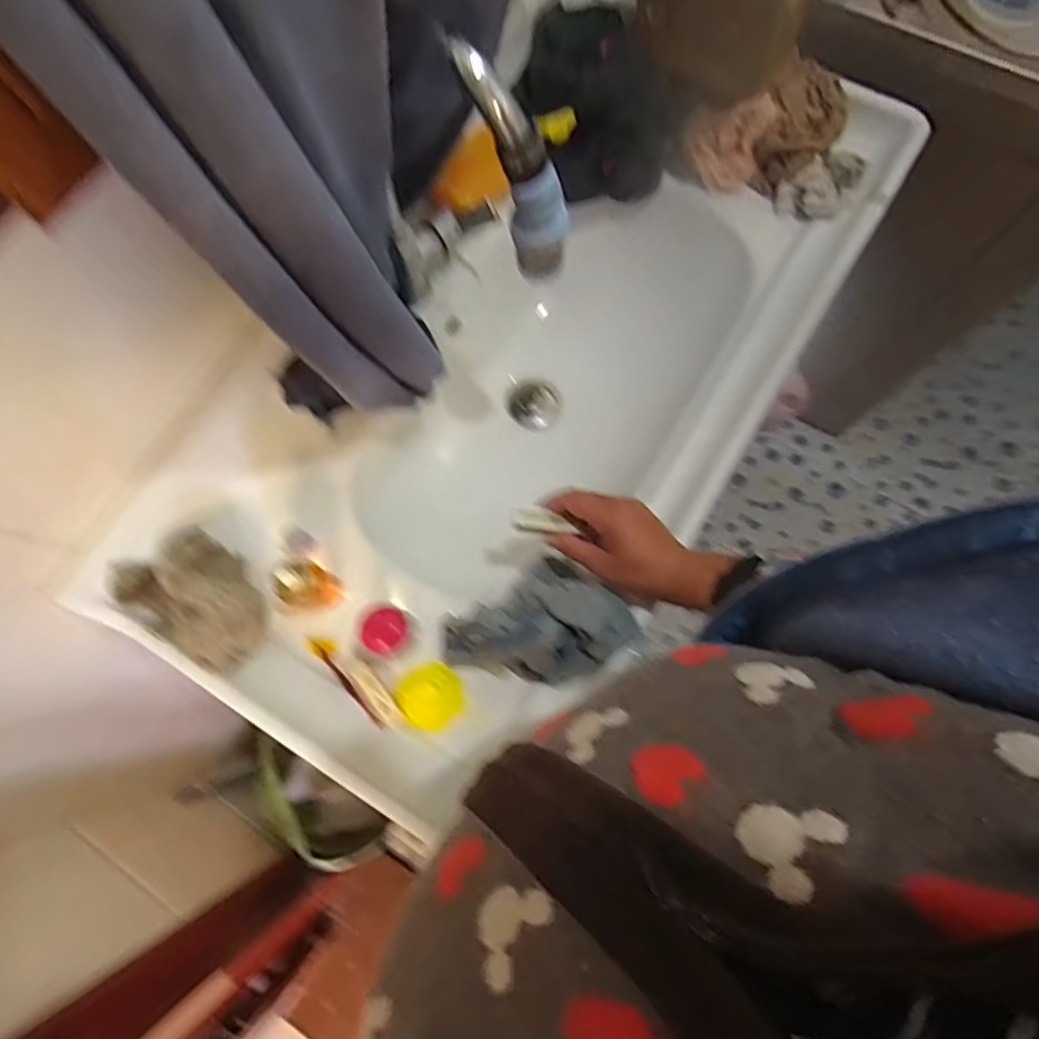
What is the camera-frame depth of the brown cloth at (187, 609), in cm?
58.4
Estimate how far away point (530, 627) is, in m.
0.537
